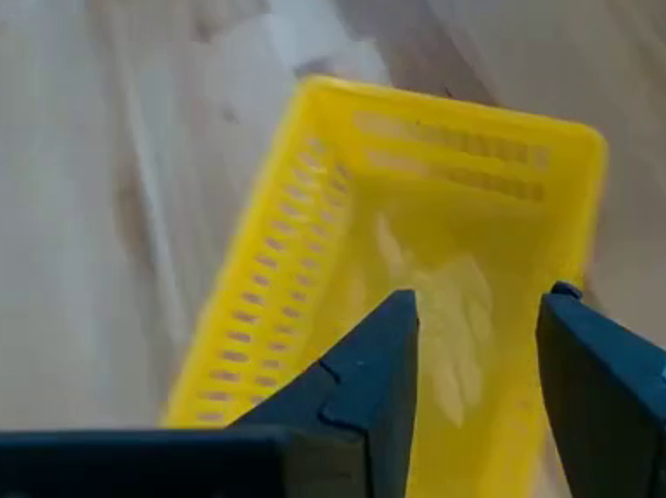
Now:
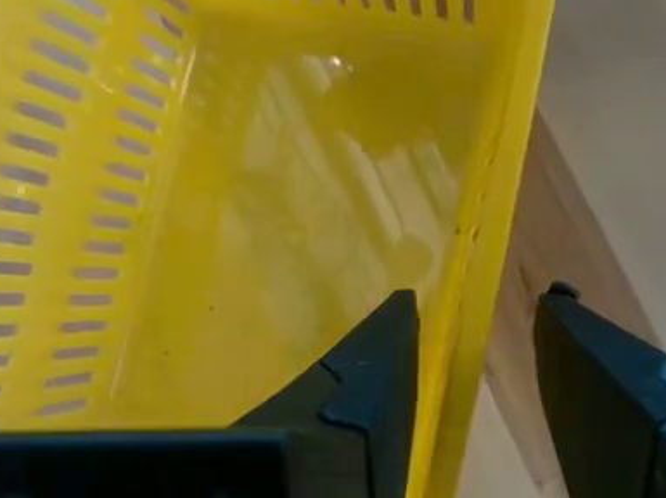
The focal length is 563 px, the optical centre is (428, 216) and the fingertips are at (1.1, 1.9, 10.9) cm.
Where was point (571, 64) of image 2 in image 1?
[608, 242]
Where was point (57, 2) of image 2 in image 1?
[292, 176]
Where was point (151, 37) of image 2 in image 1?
[330, 195]
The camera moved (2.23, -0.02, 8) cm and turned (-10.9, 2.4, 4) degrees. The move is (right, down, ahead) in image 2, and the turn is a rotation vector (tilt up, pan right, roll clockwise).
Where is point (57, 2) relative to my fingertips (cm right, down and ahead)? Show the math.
Match in image 1: (292, 176)
Lens distortion: small
Corrected for the turn = (292, 176) rotated by (10.9, -2.4, -4) degrees = (256, 76)
Parallax in x = 256 - 57 = 199 px
Pixels from centre = 256 - 428 = -172 px
Depth = (focal length * move right - pixels from centre * move ahead) / parallax = (563 * 2.23 - (-172) * 8) / 199 = (1255.49 - (-1376)) / 199 = 2631.49 / 199 = 13.2 cm
Right of the camera = (x - centre x) * depth / focal length = (57 - 428) * 13.2 / 563 = -8.7 cm
Down from the camera = (y - centre y) * depth / focal length = (2 - 216) * 13.2 / 563 = -5.0 cm
Offset = (right, down, depth) - fingertips = (-8.7, -5.0, 13.2) - (1.1, 1.9, 10.9) = (-9.8, -6.9, 2.3) cm
Would closing now pinch that exact spot? no
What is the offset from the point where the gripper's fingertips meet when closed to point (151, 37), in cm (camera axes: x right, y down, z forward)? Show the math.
Match in image 1: (330, 195)
Lens distortion: small
Corrected for the turn = (330, 195) rotated by (10.9, -2.4, -4) degrees = (298, 93)
Parallax in x = 298 - 151 = 147 px
Pixels from centre = 298 - 428 = -130 px
Depth = (focal length * move right - pixels from centre * move ahead) / parallax = (563 * 2.23 - (-130) * 8) / 147 = (1255.49 - (-1040)) / 147 = 2295.49 / 147 = 15.6 cm
Right of the camera = (x - centre x) * depth / focal length = (151 - 428) * 15.6 / 563 = -7.7 cm
Down from the camera = (y - centre y) * depth / focal length = (37 - 216) * 15.6 / 563 = -5.0 cm
Offset = (right, down, depth) - fingertips = (-7.7, -5.0, 15.6) - (1.1, 1.9, 10.9) = (-8.8, -6.9, 4.7) cm
Would closing now pinch that exact spot? no
